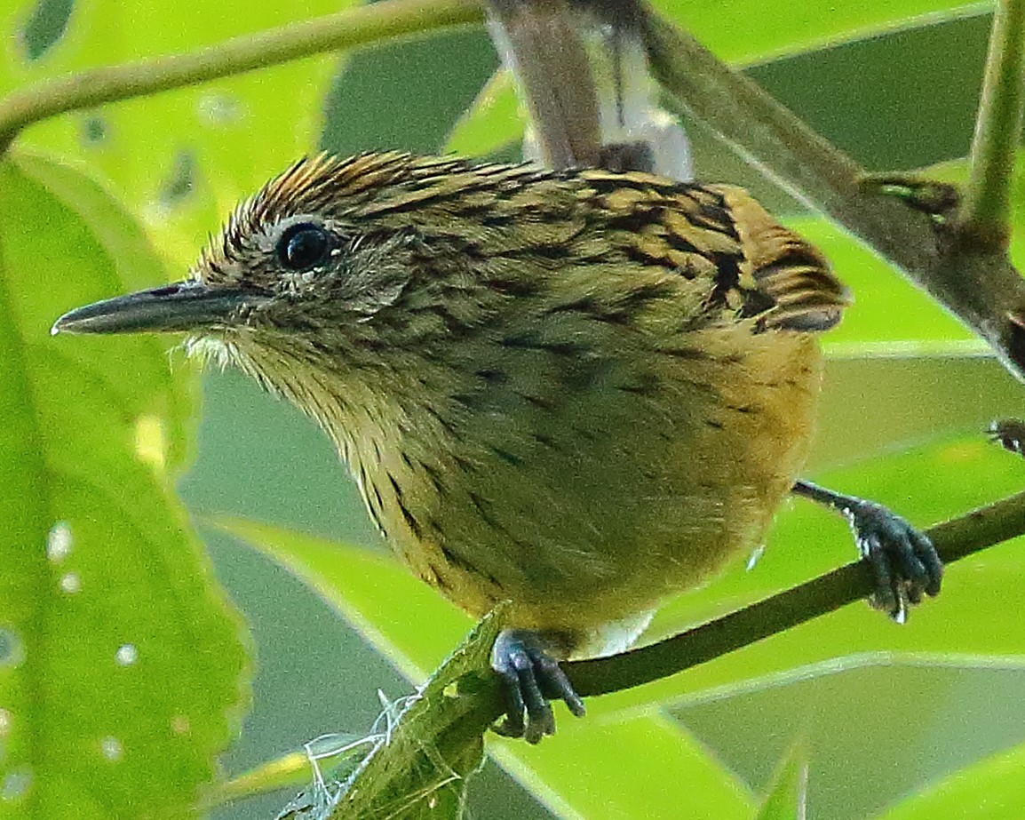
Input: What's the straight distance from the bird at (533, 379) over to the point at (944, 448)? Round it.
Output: 3 cm
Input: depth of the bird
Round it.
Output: 21 cm
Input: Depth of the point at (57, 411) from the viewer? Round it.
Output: 21 cm
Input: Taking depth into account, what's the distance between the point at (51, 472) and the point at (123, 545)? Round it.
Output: 1 cm
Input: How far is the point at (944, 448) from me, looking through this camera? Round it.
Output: 20 cm
